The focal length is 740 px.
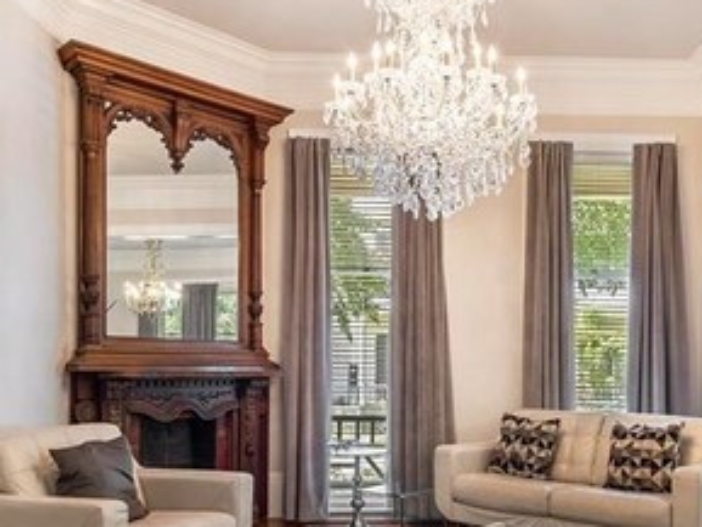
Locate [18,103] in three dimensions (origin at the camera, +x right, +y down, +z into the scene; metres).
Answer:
(-1.61, -0.76, 3.97)

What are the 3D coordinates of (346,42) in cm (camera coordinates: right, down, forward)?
(0, -140, 505)

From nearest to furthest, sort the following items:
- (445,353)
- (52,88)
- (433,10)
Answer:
(433,10)
(52,88)
(445,353)

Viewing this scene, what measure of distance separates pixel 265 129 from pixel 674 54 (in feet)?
9.11

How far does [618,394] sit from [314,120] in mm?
2929

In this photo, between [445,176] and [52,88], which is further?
[52,88]

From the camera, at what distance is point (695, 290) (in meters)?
4.97

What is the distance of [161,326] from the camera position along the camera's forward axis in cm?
466

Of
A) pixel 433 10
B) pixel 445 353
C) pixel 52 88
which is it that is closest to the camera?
pixel 433 10

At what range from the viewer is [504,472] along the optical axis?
442cm

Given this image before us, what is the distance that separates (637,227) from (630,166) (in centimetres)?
49

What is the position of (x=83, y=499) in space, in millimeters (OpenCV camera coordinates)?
(-1105, 994, 3101)

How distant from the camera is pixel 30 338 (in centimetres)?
394

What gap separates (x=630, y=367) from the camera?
4.92m

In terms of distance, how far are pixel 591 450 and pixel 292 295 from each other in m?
2.26

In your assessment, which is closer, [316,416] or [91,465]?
[91,465]

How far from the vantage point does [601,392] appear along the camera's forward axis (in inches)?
201

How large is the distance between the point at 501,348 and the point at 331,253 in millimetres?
1389

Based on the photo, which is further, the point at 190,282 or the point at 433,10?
the point at 190,282

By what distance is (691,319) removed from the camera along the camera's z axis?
4915 millimetres

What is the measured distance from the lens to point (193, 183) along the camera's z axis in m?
4.97

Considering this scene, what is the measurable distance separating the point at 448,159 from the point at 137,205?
2.15 metres

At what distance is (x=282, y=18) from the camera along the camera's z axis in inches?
187
